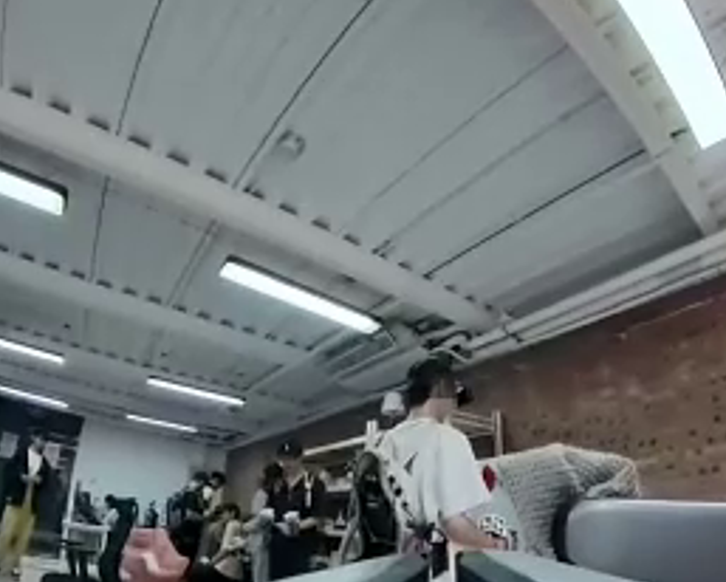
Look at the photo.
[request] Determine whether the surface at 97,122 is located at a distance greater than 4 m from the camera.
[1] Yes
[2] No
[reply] 2
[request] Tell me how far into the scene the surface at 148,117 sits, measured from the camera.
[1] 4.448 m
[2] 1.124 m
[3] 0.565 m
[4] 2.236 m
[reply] 4
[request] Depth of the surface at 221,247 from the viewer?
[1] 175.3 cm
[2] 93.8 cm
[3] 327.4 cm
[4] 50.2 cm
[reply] 3
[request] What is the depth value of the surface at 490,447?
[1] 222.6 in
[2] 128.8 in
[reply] 2
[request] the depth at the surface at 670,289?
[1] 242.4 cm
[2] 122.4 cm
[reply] 1
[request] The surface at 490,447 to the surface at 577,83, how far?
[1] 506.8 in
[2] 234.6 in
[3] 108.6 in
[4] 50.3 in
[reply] 3
